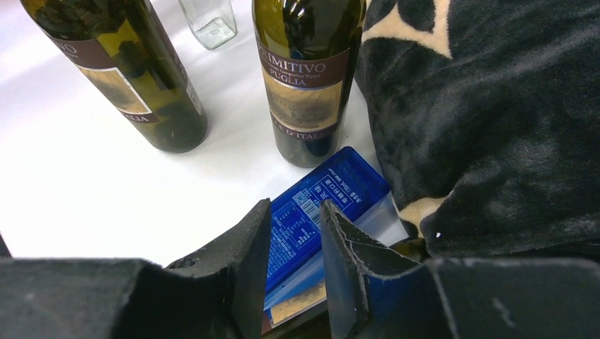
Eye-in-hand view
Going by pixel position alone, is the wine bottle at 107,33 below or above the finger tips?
Above
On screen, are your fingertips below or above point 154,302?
Above
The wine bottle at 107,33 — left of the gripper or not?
Yes
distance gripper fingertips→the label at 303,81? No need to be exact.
10 centimetres
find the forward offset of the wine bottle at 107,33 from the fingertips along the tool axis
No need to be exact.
12 centimetres
